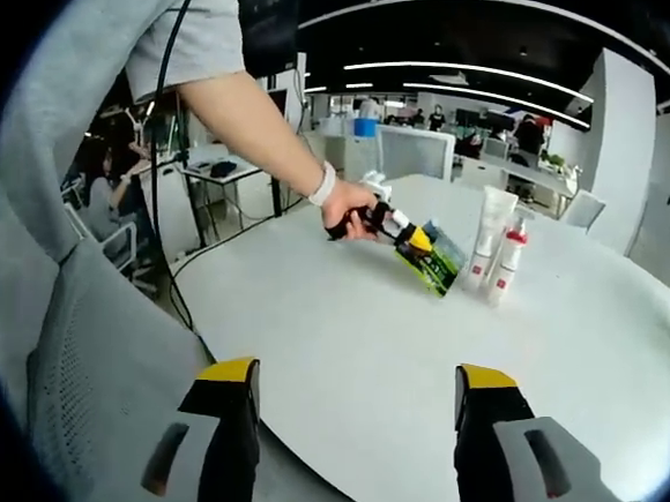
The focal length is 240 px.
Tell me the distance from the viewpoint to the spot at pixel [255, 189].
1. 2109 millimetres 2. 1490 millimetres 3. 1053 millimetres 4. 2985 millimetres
1

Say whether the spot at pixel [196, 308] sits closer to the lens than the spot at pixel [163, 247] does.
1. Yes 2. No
1

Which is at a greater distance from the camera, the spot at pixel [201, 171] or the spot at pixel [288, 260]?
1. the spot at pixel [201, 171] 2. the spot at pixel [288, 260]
1

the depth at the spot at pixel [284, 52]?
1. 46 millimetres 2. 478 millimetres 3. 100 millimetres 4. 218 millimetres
2

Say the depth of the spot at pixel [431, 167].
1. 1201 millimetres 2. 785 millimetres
1

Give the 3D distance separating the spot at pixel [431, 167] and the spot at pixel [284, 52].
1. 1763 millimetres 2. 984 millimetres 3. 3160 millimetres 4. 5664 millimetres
2

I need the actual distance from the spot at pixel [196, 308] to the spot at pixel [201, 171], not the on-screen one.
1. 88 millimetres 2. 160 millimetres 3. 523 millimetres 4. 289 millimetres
3

